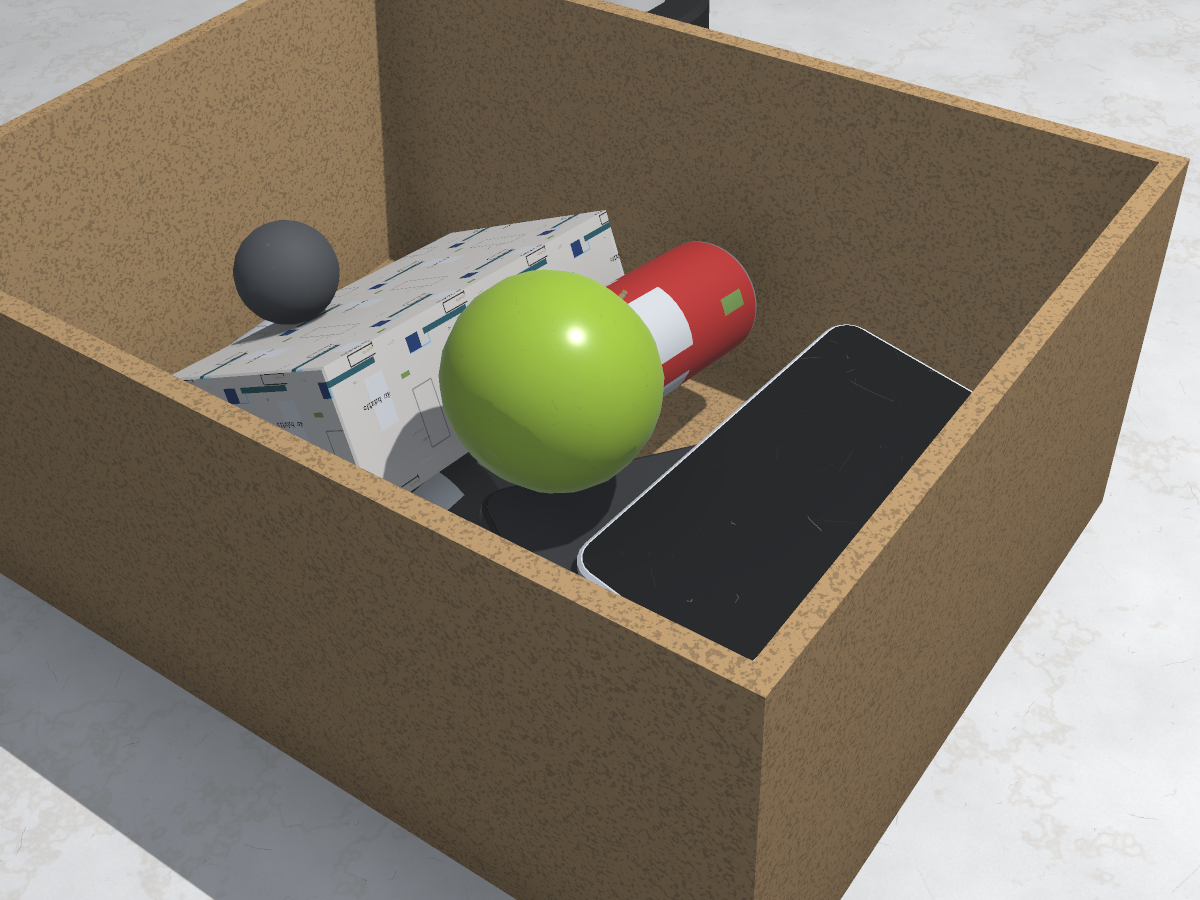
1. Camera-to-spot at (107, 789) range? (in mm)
Approximately 549 millimeters.
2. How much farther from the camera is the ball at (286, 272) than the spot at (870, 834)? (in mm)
82 millimeters behind.
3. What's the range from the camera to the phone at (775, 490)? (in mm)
It's 531 millimeters away.
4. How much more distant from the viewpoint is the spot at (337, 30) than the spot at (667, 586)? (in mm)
Something like 203 millimeters.
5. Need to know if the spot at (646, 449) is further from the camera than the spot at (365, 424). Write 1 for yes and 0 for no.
1
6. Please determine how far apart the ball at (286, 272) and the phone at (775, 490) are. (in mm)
Looks like 213 millimeters.
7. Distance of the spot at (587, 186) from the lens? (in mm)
713 millimeters or so.
